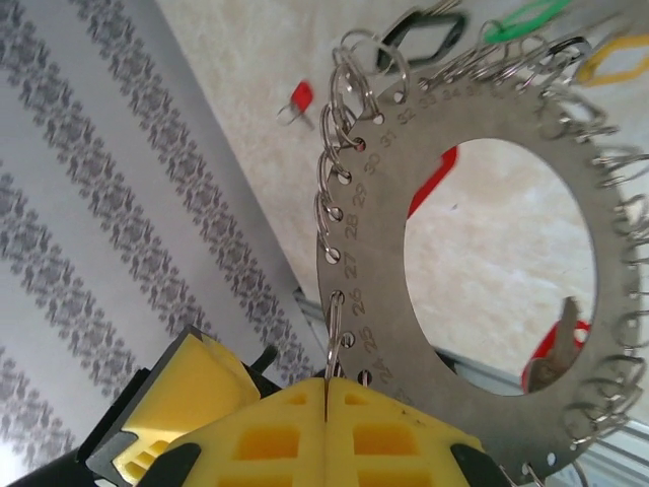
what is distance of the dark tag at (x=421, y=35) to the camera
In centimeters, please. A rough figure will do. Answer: 27
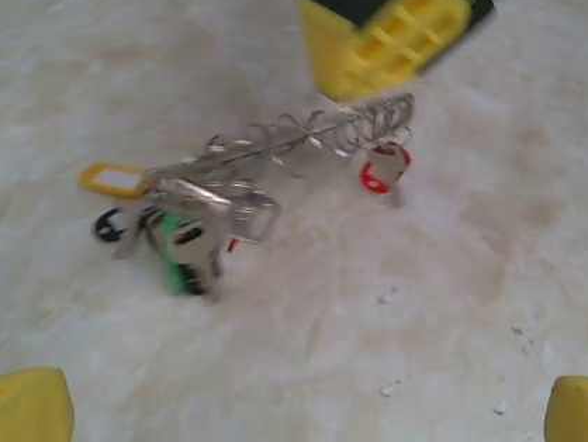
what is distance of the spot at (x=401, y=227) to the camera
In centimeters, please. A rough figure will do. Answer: 34
